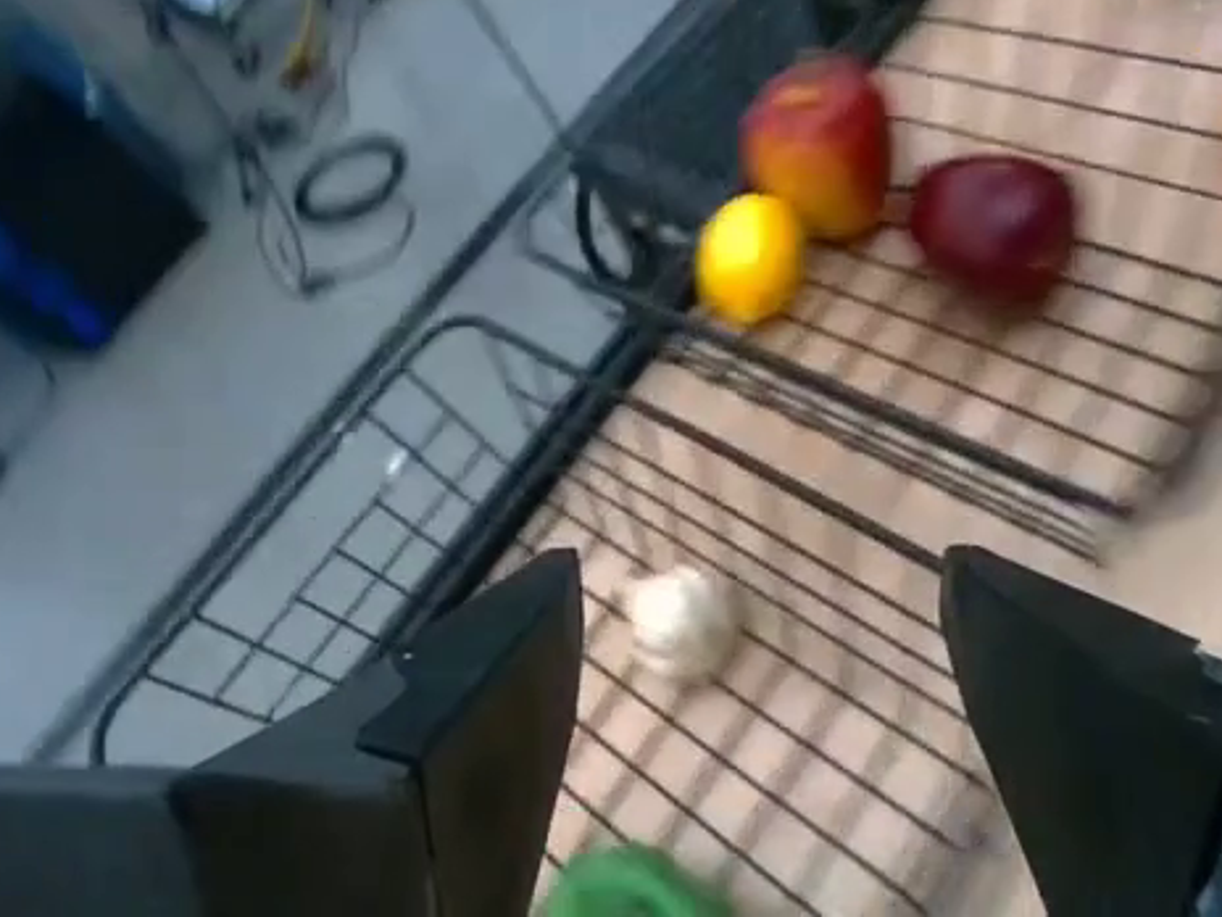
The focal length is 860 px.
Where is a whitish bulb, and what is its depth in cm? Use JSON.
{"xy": [675, 623], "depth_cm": 34.9}
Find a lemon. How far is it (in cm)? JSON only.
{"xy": [749, 254], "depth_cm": 42.1}
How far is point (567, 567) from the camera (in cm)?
10.0
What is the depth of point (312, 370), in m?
1.84
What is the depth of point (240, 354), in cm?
193.5
